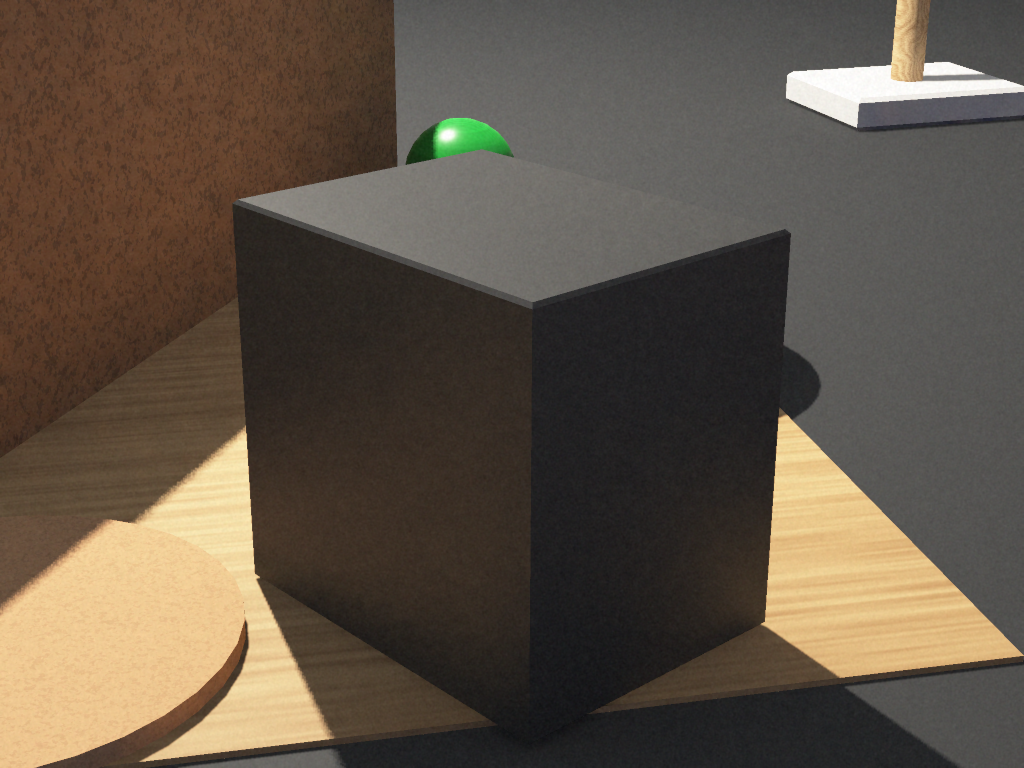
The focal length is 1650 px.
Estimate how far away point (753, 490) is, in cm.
30.9
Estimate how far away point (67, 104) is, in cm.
41.0
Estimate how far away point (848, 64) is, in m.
0.89
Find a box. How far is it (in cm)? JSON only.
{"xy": [512, 423], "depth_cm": 26.6}
